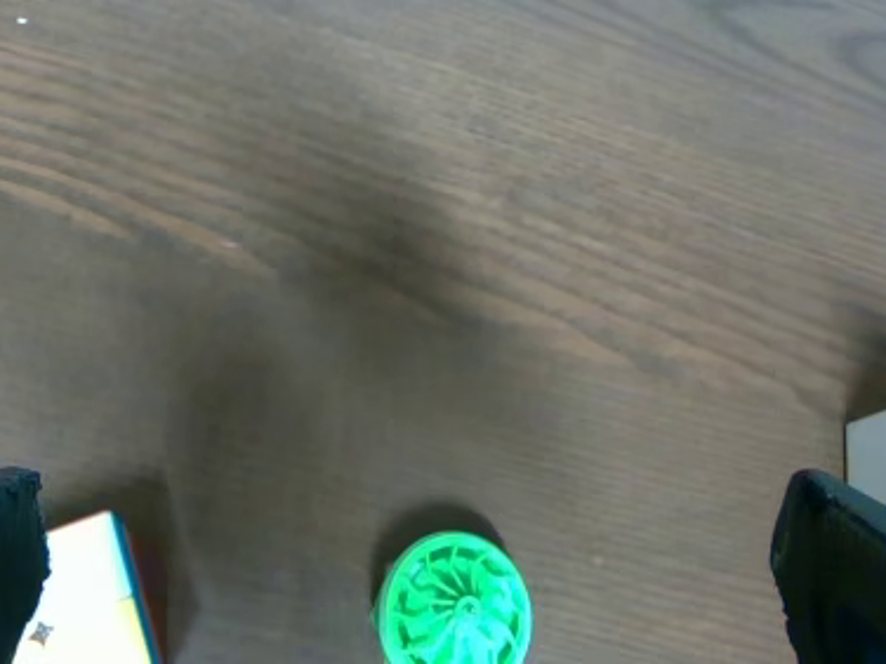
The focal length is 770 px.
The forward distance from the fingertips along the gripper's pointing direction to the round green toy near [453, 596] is 11 cm.
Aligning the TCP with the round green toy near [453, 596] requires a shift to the right.
